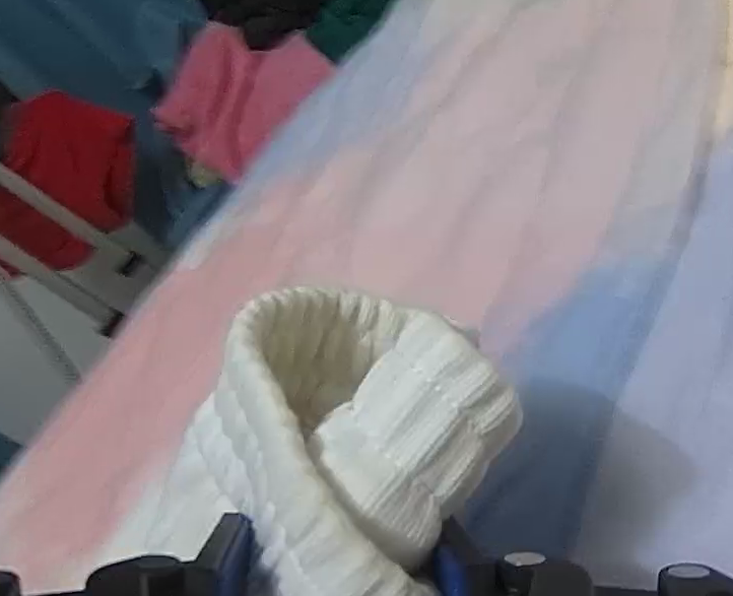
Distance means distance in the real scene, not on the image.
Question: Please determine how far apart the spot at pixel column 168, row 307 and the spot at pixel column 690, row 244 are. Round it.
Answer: Around 0.44 m

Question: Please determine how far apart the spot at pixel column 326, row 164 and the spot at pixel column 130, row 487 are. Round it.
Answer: Around 0.27 m

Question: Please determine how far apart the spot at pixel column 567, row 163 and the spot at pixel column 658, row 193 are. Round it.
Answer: Around 0.07 m

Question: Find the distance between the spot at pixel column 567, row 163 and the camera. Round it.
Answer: Around 0.36 m

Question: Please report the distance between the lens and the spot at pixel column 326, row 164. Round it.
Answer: Around 0.55 m

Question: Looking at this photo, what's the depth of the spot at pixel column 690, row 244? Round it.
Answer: Around 0.27 m

